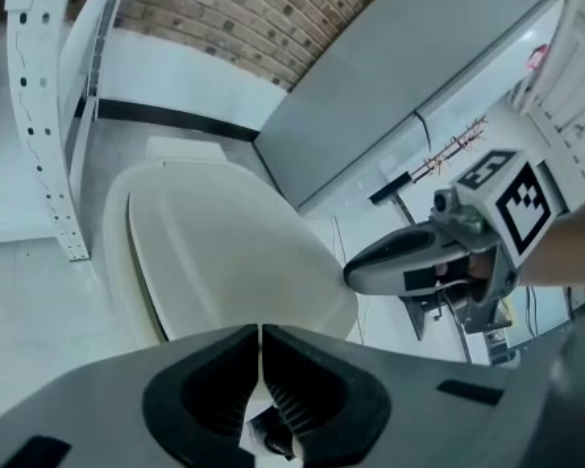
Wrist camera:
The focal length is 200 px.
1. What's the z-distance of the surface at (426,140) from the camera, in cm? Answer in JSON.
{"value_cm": 73.6}
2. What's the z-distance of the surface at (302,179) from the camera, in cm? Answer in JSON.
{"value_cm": 91.8}
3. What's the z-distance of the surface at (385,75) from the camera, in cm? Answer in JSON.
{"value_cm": 60.1}
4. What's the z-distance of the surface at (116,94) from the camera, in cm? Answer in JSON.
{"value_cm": 46.8}
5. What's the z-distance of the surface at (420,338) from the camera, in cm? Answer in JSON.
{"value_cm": 128.2}
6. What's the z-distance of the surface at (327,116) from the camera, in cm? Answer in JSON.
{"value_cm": 78.4}
